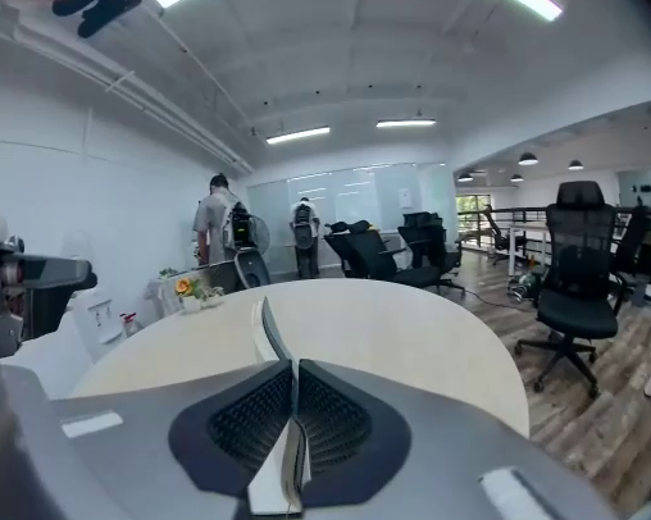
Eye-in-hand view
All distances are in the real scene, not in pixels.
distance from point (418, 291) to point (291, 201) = 4.42 m.
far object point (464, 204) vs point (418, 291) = Point (464, 204).
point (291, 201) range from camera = 4.61 m.
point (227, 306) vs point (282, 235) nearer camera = Point (227, 306).
